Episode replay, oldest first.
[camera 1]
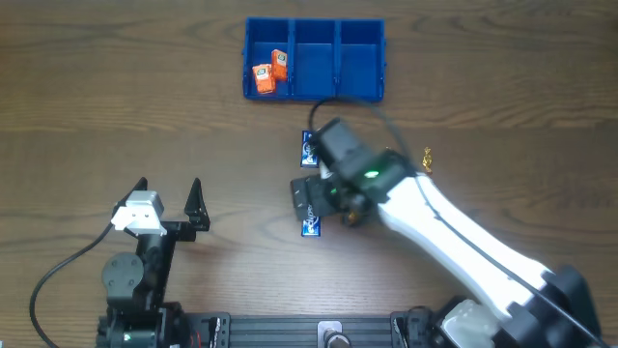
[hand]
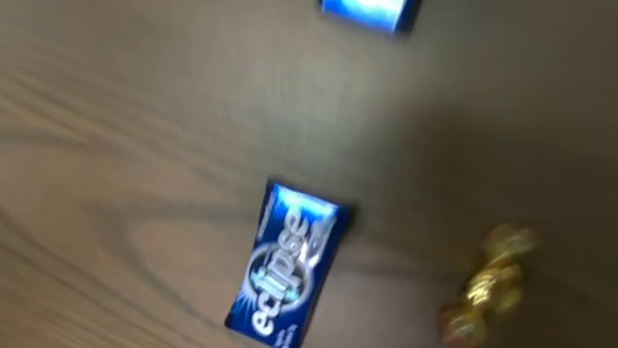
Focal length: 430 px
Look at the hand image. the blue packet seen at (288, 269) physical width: 0.035 meters
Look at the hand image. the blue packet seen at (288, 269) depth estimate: 0.189 meters
